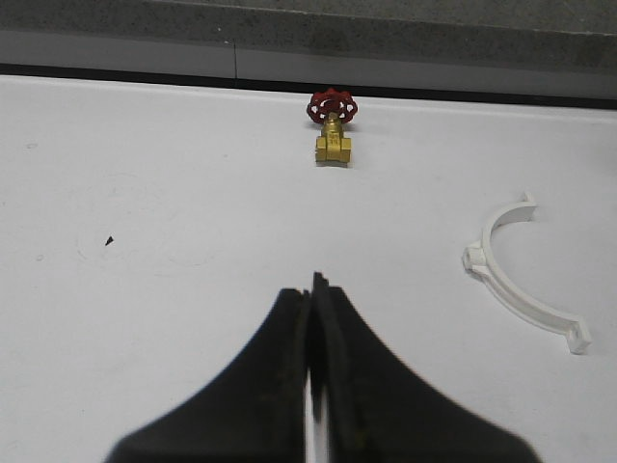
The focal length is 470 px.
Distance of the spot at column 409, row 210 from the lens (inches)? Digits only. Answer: 17.1
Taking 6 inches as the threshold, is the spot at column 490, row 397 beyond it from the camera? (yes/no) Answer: Yes.
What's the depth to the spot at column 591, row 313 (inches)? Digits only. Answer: 14.6
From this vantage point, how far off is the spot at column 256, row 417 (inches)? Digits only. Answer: 2.6
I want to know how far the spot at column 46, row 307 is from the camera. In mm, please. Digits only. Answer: 343
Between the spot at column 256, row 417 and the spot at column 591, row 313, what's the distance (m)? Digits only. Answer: 0.384
